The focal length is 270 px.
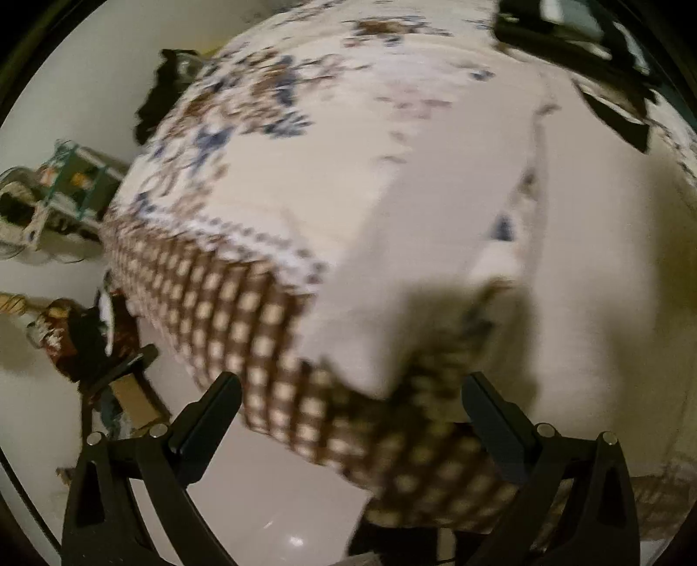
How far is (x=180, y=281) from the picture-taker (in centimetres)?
27.1

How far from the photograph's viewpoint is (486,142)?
0.191 meters

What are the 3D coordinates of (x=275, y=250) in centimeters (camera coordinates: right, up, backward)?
(-7.1, 4.0, -23.7)

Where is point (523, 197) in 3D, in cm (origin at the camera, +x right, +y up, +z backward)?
(14.0, 8.0, -17.5)

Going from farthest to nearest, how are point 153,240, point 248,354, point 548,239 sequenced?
point 153,240
point 248,354
point 548,239

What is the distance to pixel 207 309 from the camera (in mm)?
249

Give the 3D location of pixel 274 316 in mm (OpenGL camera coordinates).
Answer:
(-67, -19, -222)

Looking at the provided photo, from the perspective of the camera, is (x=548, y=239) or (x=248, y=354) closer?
(x=548, y=239)

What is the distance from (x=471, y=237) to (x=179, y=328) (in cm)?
31.7

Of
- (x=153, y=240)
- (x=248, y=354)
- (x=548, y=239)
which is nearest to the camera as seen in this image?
(x=548, y=239)

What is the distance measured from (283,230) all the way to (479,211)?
173mm

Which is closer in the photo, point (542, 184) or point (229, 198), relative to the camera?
point (542, 184)

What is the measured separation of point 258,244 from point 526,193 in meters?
0.250

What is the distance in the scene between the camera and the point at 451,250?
0.185m

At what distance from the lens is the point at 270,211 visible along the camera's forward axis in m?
0.250

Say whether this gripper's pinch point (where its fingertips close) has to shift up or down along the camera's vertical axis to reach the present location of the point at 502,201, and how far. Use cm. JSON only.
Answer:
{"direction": "up", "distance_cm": 10.9}

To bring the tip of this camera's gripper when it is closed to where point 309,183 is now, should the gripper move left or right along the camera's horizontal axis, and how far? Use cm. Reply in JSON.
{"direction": "left", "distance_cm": 4.2}

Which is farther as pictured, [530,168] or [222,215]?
[222,215]

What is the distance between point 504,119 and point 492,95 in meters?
0.050

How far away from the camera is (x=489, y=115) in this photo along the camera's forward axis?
198mm

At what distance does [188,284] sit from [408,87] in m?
0.342

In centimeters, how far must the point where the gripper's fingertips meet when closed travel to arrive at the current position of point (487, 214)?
15.1

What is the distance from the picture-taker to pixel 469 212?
185 millimetres

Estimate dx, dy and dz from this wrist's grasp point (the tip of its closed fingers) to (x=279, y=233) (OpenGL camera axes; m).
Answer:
(-0.069, 0.093, -0.110)

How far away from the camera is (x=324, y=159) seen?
24.5cm

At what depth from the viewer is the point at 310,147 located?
0.838 feet

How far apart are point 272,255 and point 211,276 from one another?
3.19 inches
